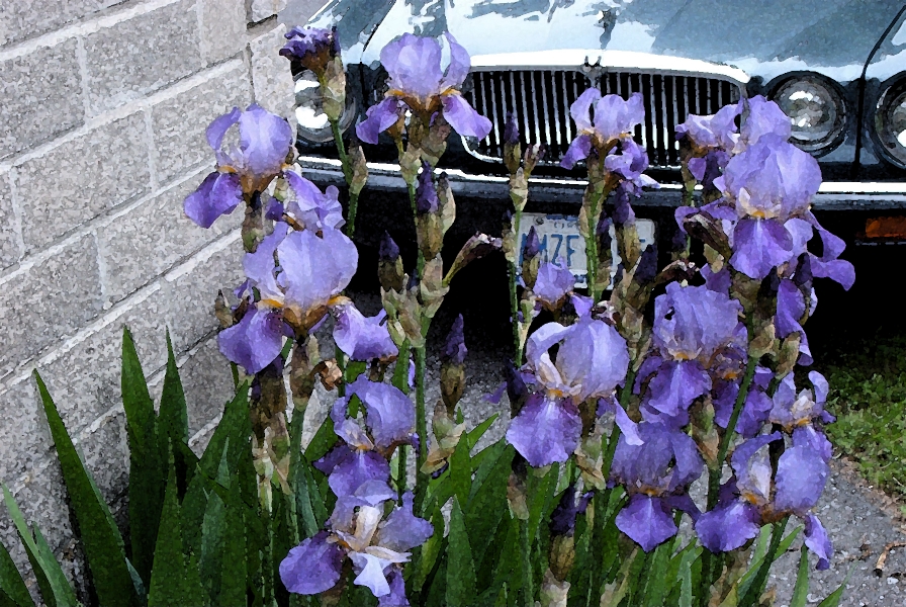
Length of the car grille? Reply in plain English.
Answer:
End to end, the car grille spans about 0.61 metres.
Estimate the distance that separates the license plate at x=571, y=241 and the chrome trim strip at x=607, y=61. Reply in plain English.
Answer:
Measured in 3D, the distance from the license plate at x=571, y=241 to the chrome trim strip at x=607, y=61 is 0.44 metres.
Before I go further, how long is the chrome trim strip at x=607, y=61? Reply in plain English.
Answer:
Taking its longest dimension, the chrome trim strip at x=607, y=61 measures about 0.62 metres.
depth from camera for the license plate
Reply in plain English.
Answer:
The distance from the camera to the license plate is 3.58 metres.
